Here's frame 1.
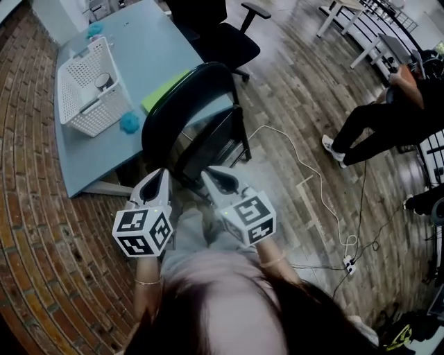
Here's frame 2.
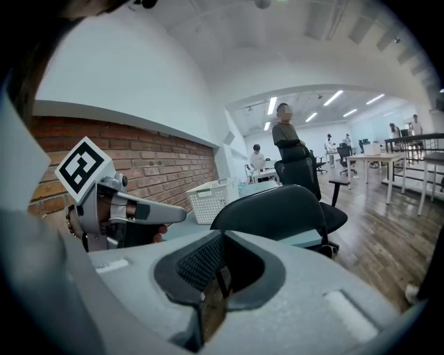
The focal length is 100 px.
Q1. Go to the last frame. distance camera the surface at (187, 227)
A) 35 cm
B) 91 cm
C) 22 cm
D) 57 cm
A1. D)

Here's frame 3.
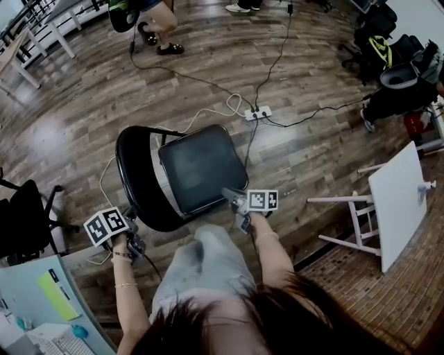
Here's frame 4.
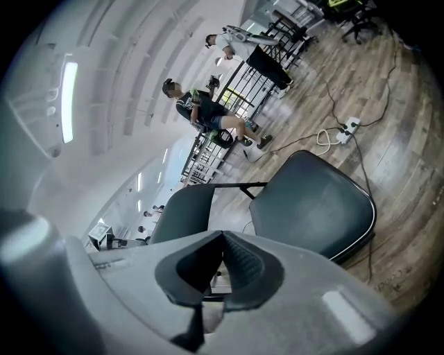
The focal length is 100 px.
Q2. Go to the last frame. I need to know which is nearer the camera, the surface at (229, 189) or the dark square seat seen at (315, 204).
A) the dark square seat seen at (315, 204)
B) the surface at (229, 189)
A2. A)

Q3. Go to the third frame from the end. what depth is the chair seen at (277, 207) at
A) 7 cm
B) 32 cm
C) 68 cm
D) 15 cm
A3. B)

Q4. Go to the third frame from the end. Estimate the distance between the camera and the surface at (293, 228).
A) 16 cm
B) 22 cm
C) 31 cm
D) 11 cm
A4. C)

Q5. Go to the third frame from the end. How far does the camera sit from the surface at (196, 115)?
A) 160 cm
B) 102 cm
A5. B)

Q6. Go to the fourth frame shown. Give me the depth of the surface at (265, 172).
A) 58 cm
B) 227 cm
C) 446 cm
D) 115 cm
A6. D)

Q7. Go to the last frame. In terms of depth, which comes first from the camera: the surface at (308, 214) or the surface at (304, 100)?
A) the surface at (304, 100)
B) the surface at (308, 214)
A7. B)

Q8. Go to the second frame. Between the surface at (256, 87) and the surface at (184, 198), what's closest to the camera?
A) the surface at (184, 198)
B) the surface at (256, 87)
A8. A)

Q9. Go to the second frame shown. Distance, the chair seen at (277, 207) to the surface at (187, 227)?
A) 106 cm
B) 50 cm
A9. B)

